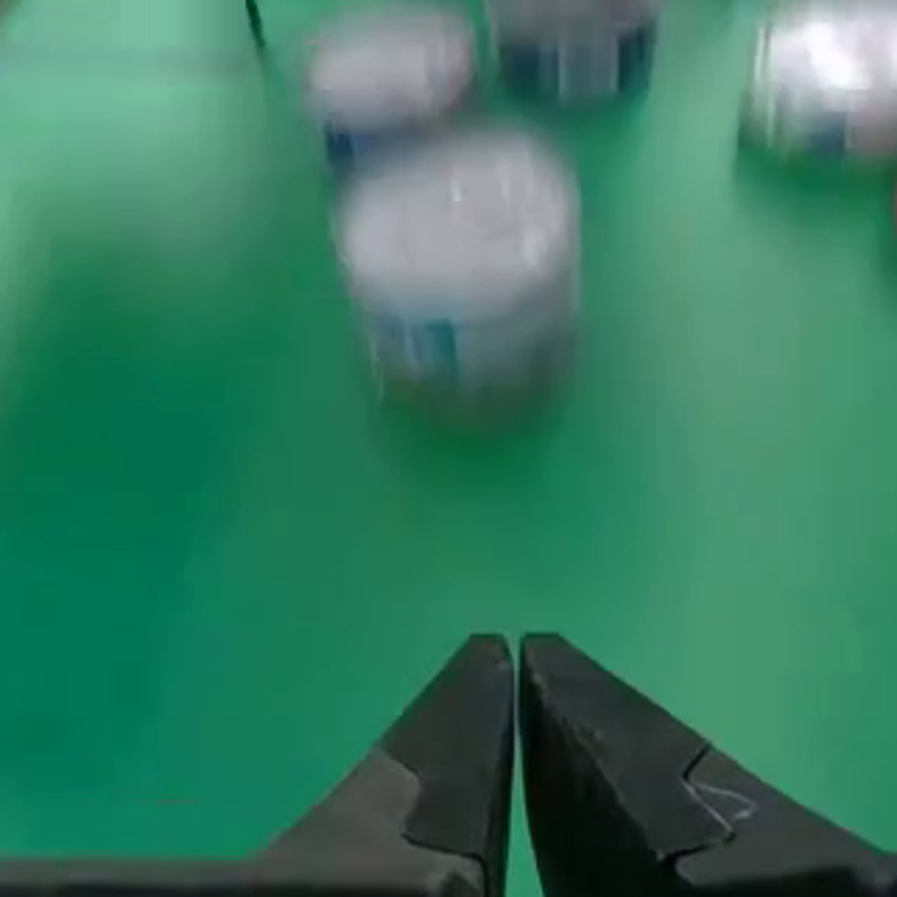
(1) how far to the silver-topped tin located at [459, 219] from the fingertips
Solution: 23.5 cm.
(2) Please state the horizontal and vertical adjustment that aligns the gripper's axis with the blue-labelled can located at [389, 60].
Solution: Left 3.2 cm, up 11.0 cm.
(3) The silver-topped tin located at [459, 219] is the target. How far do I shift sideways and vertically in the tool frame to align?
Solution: Left 0.2 cm, up 4.4 cm.
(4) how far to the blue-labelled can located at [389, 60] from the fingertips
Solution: 38.6 cm.
